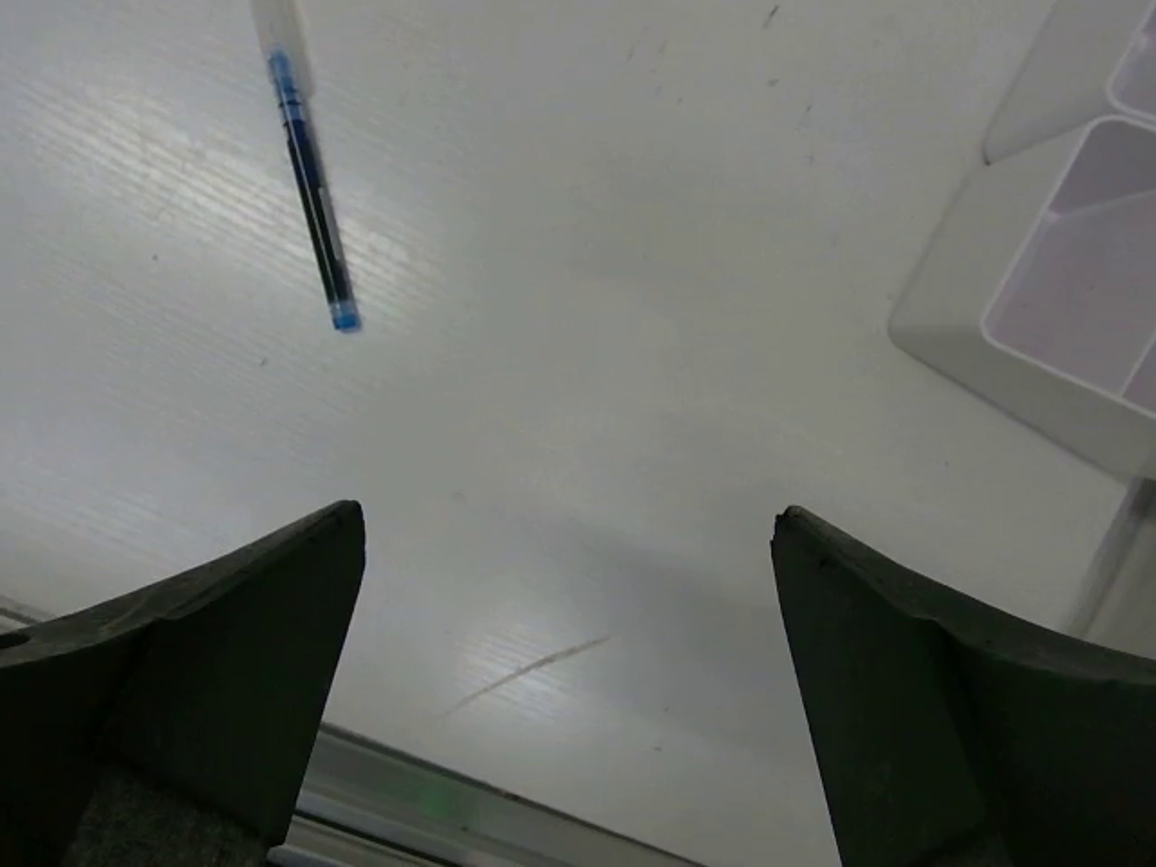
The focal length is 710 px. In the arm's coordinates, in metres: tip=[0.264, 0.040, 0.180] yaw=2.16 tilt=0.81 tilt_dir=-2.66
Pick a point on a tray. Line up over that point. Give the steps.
Tray: at (1066, 307)
Where the gripper would land: (542, 446)
Offset right in the image ≈ 0.216 m
Offset up in the image ≈ 0.059 m
Image right, in the arm's axes = (cos(yaw), sin(yaw)) = (cos(2.16), sin(2.16)) = (-0.556, 0.831)
Image up, in the arm's axes = (-sin(yaw), cos(yaw)) = (-0.831, -0.556)
Move = offset right · image right + offset up · image up = 0.216 · (-0.556, 0.831) + 0.059 · (-0.831, -0.556) = (-0.169, 0.147) m
Target = tip + move = (0.264, 0.040) + (-0.169, 0.147) = (0.095, 0.187) m
Length of the move = √((-0.169)² + 0.147²) = 0.224 m
Lined up already (within 0.02 m)? 0.224 ≥ 0.02, so no
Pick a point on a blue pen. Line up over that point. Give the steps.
Blue pen: at (311, 199)
Where the gripper would land: (542, 446)
Offset right in the image ≈ -0.095 m
Offset up in the image ≈ 0.103 m
Image right, in the arm's axes = (cos(yaw), sin(yaw)) = (cos(2.16), sin(2.16)) = (-0.556, 0.831)
Image up, in the arm's axes = (-sin(yaw), cos(yaw)) = (-0.831, -0.556)
Move = offset right · image right + offset up · image up = -0.095 · (-0.556, 0.831) + 0.103 · (-0.831, -0.556) = (-0.033, -0.136) m
Target = tip + move = (0.264, 0.040) + (-0.033, -0.136) = (0.231, -0.096) m
Length of the move = √((-0.033)² + (-0.136)²) = 0.140 m
Lined up already (within 0.02 m)? 0.140 ≥ 0.02, so no
